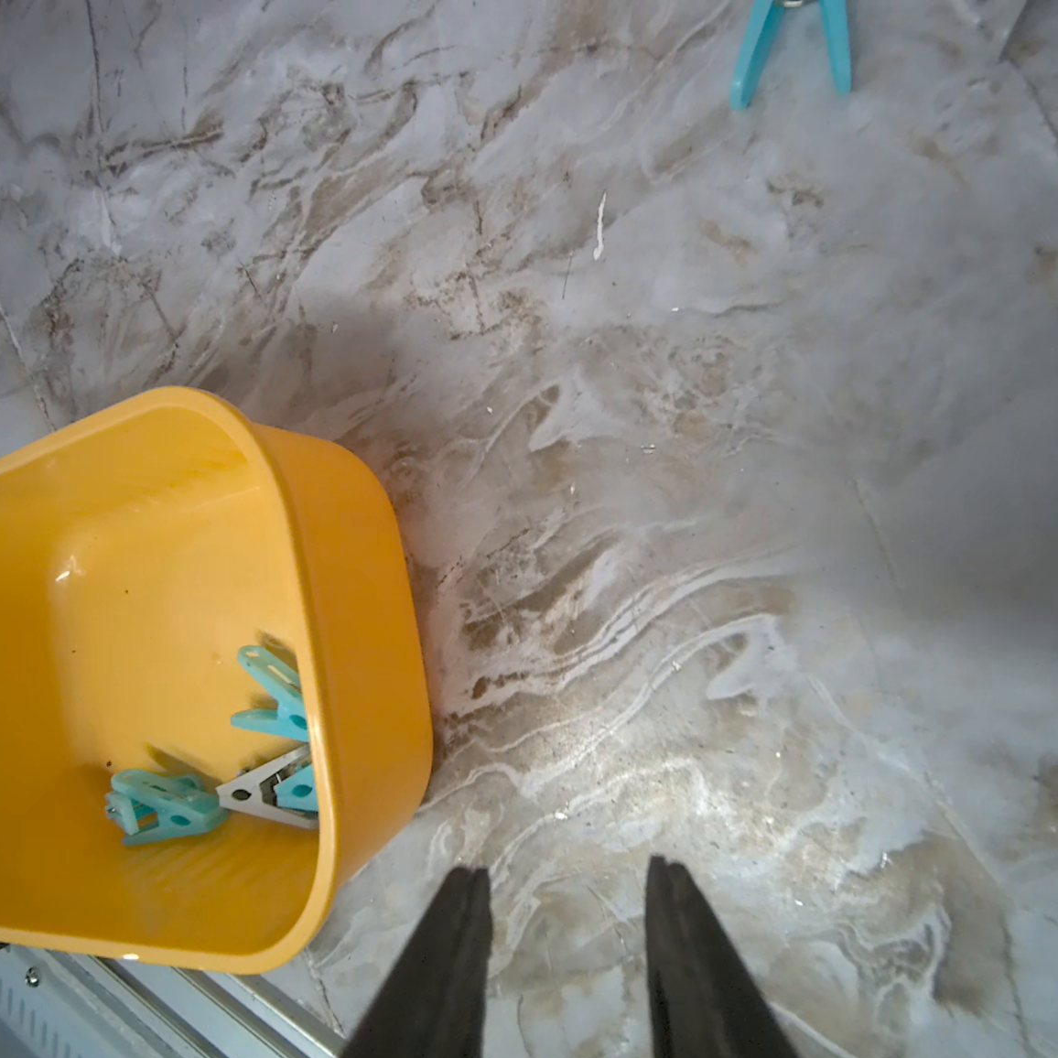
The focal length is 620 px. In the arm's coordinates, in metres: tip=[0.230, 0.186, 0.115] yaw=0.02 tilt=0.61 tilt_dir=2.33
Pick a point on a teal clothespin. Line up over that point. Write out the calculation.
Teal clothespin: at (750, 78)
Going straight down, the gripper lands at: (715, 717)
Error right in the image ≈ 0.009 m
Error up in the image ≈ 0.168 m
Image right, in the arm's axes = (cos(yaw), sin(yaw)) = (cos(0.02), sin(0.02)) = (1.000, 0.020)
Image up, in the arm's axes = (-sin(yaw), cos(yaw)) = (-0.020, 1.000)
Move = error right × image right + error up × image up = 0.009 × (1.000, 0.020) + 0.168 × (-0.020, 1.000) = (0.006, 0.168) m
Target = tip + move = (0.230, 0.186) + (0.006, 0.168) = (0.236, 0.354) m
Distance to move = √(0.006² + 0.168²) = 0.168 m
Lined up before moving (within 0.02 m)? 0.168 ≥ 0.02, so no
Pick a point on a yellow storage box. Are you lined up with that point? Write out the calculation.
Yellow storage box: at (176, 532)
Going straight down, the gripper lands at: (715, 717)
Error right in the image ≈ -0.239 m
Error up in the image ≈ 0.050 m
Image right, in the arm's axes = (cos(yaw), sin(yaw)) = (cos(0.02), sin(0.02)) = (1.000, 0.020)
Image up, in the arm's axes = (-sin(yaw), cos(yaw)) = (-0.020, 1.000)
Move = error right × image right + error up × image up = -0.239 × (1.000, 0.020) + 0.050 × (-0.020, 1.000) = (-0.240, 0.045) m
Target = tip + move = (0.230, 0.186) + (-0.240, 0.045) = (-0.010, 0.231) m
Distance to move = √((-0.240)² + 0.045²) = 0.244 m
Lined up (within 0.02 m)? 0.244 ≥ 0.02, so no
